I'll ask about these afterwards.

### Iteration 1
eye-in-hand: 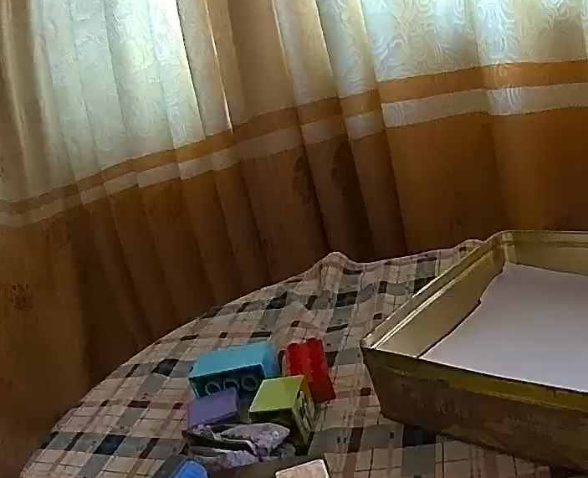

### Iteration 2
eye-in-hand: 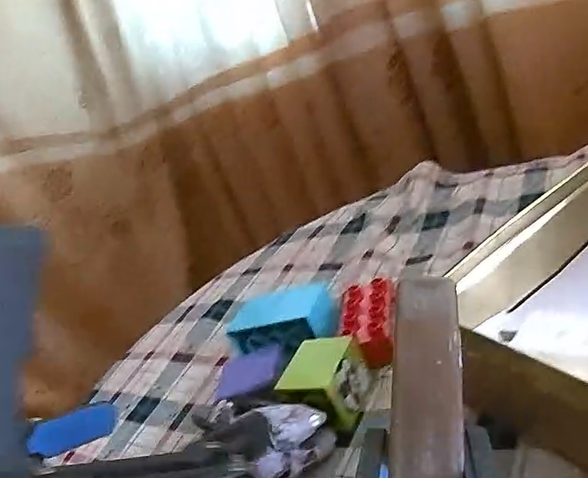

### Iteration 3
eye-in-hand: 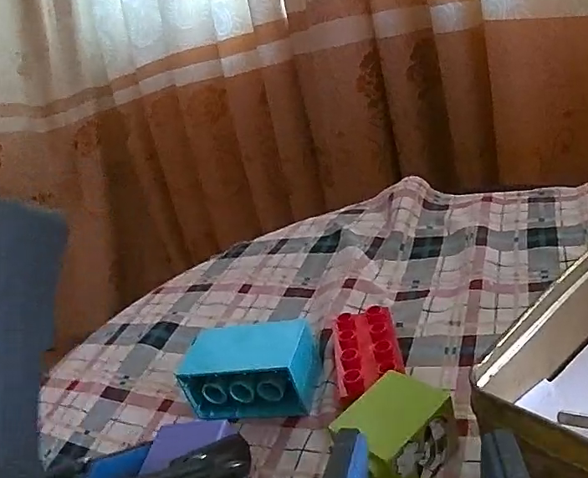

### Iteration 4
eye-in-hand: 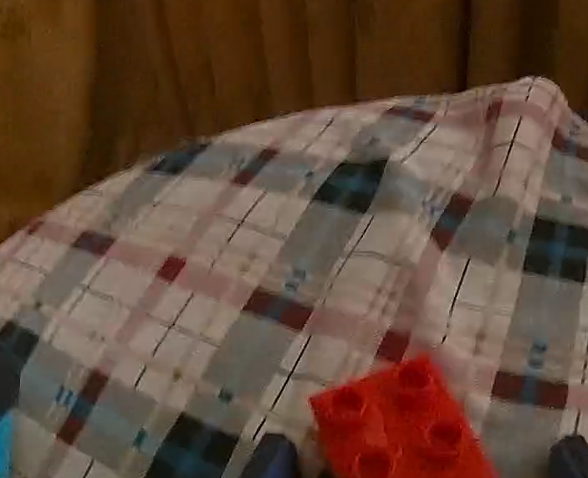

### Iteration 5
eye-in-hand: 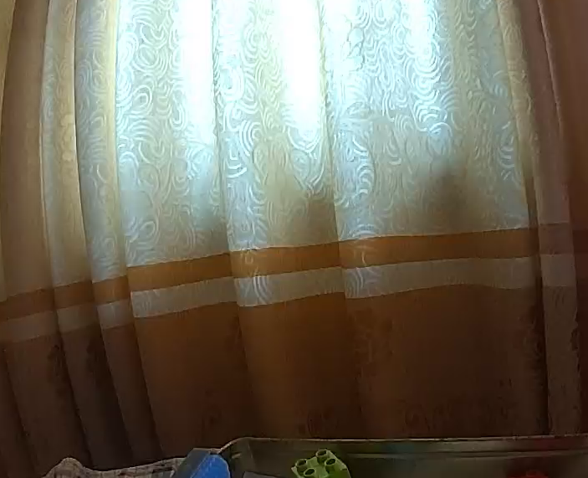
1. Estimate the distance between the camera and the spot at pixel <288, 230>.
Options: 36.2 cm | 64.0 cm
64.0 cm
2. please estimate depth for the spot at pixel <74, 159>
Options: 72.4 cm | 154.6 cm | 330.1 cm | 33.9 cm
72.4 cm
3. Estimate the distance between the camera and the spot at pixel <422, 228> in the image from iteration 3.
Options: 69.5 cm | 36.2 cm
36.2 cm
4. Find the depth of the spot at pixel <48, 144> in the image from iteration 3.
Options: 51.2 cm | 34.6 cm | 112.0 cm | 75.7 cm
112.0 cm
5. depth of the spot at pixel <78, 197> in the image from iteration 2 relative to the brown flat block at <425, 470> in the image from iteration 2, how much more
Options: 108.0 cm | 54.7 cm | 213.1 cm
108.0 cm
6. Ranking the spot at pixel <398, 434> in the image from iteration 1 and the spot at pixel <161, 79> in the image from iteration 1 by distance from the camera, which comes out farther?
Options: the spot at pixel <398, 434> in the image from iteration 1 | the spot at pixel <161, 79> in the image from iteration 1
the spot at pixel <161, 79> in the image from iteration 1
